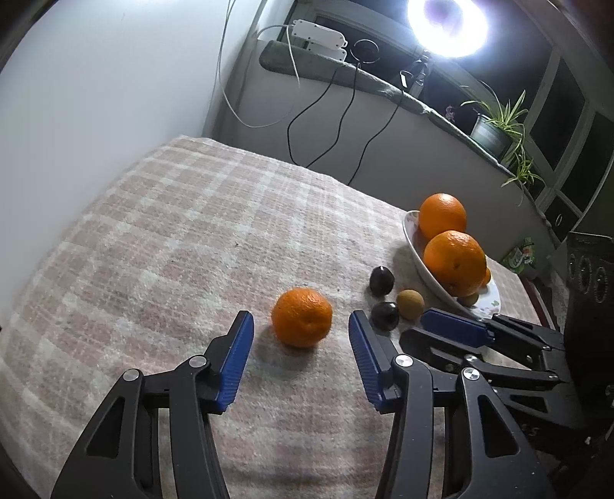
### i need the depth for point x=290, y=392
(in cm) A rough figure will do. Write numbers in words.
Twelve centimetres.

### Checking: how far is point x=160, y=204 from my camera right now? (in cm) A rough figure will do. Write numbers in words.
Nineteen centimetres.

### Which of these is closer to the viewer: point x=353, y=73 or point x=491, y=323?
Point x=491, y=323.

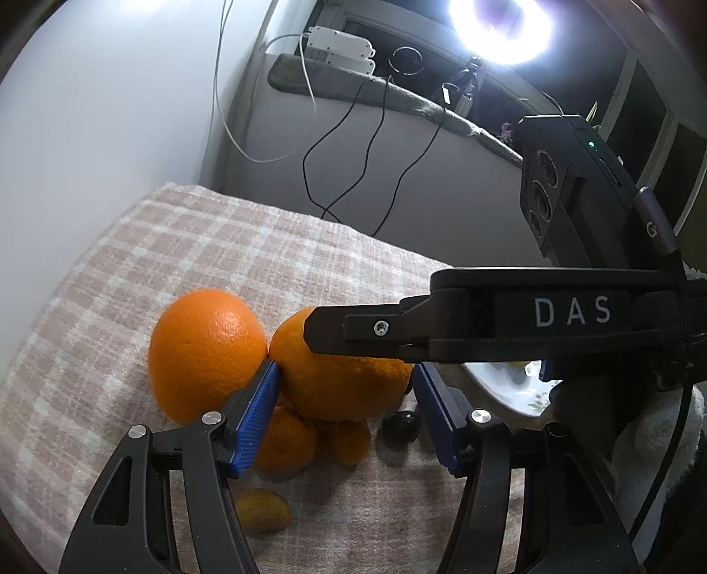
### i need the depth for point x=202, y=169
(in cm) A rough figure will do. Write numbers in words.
Forty centimetres.

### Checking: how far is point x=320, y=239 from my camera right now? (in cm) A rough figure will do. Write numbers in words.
Twenty-eight centimetres.

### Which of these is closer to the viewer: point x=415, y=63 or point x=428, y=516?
Point x=428, y=516.

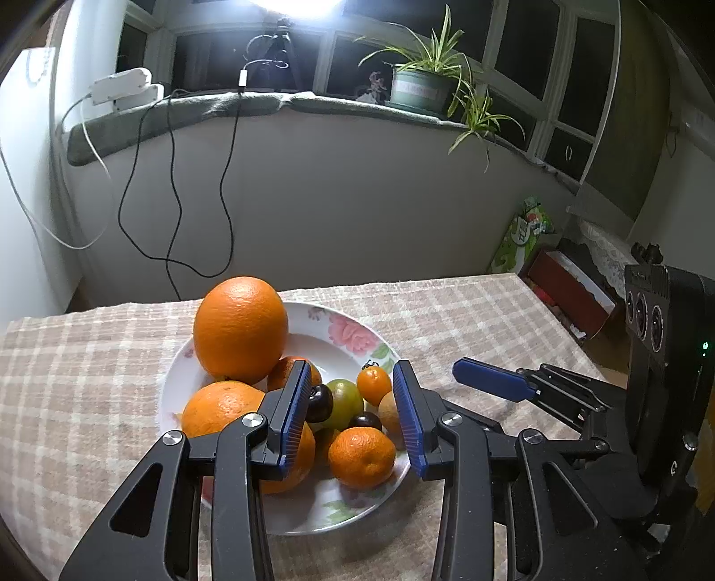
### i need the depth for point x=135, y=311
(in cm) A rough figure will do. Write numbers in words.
Twenty-two centimetres.

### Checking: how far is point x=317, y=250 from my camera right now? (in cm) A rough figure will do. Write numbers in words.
Sixty centimetres.

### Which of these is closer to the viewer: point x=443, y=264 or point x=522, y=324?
Point x=522, y=324.

